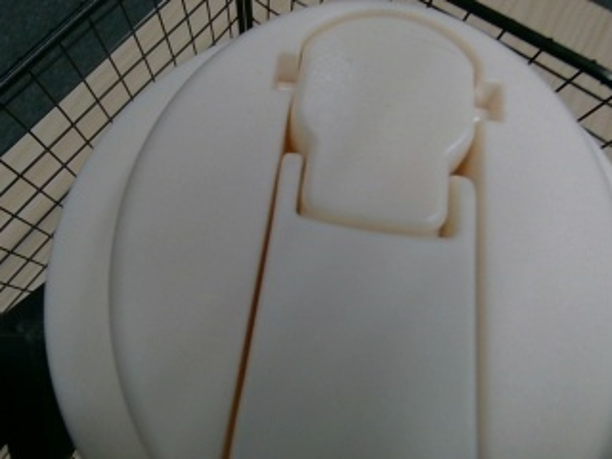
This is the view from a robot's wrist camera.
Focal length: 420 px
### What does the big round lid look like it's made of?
It looks like smooth molded plastic.

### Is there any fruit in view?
No, there's no fruit in view.

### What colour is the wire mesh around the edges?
black

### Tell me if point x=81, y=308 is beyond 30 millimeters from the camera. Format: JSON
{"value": true}

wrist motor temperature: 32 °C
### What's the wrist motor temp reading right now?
32 °C

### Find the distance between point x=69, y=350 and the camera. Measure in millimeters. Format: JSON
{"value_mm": 61}

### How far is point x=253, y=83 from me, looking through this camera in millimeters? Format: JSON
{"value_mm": 73}

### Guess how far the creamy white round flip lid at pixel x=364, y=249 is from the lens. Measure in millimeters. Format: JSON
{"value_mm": 60}

